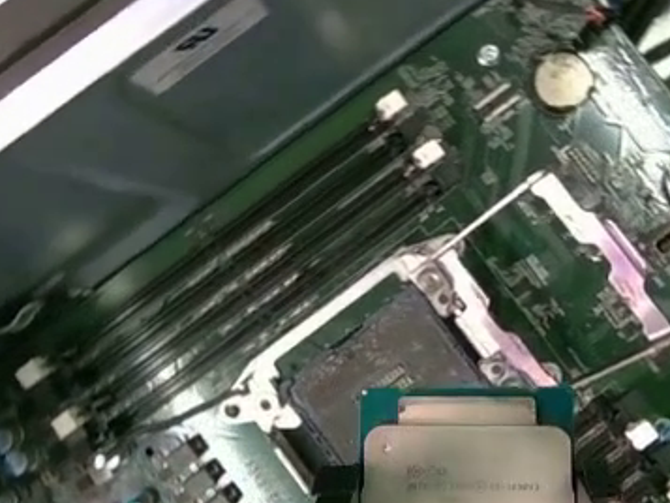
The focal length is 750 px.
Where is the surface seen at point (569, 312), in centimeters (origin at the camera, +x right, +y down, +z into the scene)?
(8.2, 2.1, 25.4)

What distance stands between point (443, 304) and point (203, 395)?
8.9cm

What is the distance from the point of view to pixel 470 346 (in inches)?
9.96

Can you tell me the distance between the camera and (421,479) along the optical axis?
153mm

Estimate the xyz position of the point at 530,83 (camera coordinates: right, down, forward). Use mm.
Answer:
(69, -59, 255)

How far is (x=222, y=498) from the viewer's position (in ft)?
0.85

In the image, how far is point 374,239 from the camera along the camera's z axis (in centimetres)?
25.7

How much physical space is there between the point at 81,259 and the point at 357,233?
0.09m

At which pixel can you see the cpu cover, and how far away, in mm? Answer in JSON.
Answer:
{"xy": [607, 254], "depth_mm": 252}

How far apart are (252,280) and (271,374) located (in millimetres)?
33

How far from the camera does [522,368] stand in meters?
0.24

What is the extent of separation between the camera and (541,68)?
0.25 meters

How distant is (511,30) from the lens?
0.842ft

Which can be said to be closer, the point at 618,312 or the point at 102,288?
the point at 618,312

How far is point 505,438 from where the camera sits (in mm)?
151

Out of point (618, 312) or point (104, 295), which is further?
point (104, 295)

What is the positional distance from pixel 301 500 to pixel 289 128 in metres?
0.13
